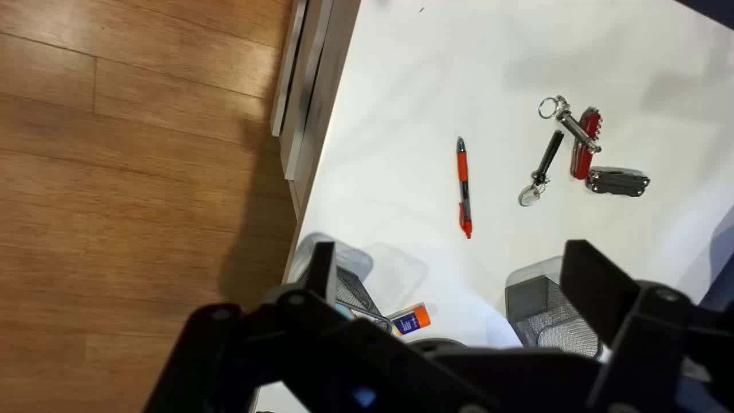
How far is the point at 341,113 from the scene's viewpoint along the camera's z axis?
460mm

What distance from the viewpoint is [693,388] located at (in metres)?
0.763

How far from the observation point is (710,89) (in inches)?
22.19

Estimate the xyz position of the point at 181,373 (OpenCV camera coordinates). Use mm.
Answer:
(-39, 35, 88)

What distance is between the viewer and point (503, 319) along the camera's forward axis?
0.647 metres

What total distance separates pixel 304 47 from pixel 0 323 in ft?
4.081

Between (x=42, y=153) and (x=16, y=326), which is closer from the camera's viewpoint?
(x=42, y=153)

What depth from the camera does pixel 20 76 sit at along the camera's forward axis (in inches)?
39.83

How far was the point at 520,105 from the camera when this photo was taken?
506 millimetres

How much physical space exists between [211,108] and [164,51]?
6.73 inches

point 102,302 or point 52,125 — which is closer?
point 52,125

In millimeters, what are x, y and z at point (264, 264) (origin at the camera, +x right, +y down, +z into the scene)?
(-343, 182, 1377)

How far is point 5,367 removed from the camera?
131.5 cm

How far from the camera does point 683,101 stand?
56.1 cm

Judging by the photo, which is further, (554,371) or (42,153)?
(42,153)

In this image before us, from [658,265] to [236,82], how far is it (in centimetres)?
103.4

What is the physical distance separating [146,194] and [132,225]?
0.108m

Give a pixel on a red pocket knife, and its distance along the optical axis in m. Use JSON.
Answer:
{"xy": [581, 164], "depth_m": 0.552}
